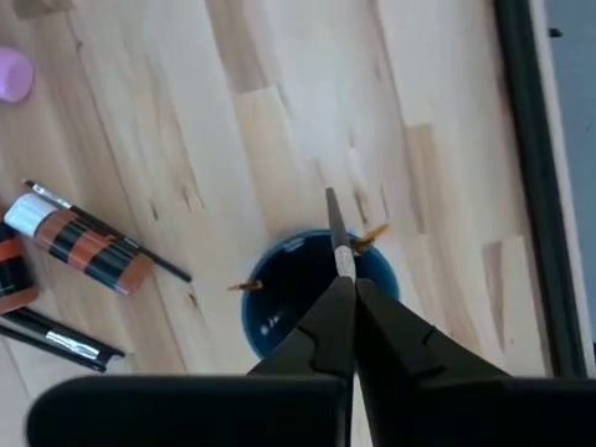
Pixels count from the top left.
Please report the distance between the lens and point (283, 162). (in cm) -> 32.7 centimetres
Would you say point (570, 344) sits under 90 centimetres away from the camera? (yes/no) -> yes
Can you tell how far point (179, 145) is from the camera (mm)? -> 318 millimetres
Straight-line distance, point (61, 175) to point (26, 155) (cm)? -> 2.8 centimetres
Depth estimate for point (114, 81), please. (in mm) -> 307 millimetres
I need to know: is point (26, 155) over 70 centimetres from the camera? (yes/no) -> no
